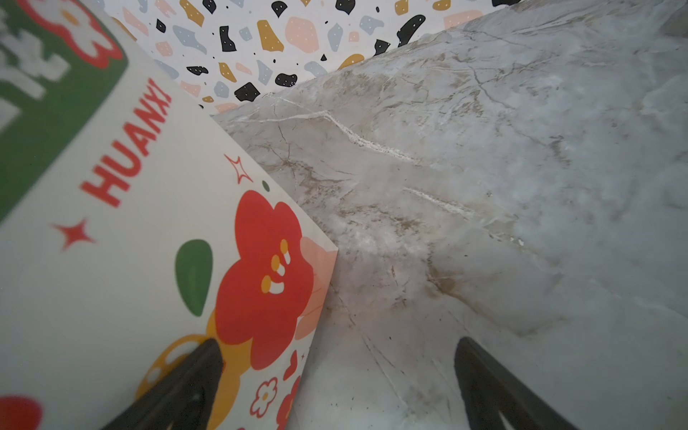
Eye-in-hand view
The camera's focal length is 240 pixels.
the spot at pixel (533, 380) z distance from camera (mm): 142
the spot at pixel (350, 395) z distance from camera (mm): 170
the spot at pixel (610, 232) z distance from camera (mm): 165
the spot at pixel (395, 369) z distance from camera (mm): 168
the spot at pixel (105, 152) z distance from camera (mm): 69
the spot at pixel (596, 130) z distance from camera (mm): 204
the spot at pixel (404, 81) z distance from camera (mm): 343
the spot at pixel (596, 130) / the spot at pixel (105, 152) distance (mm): 322
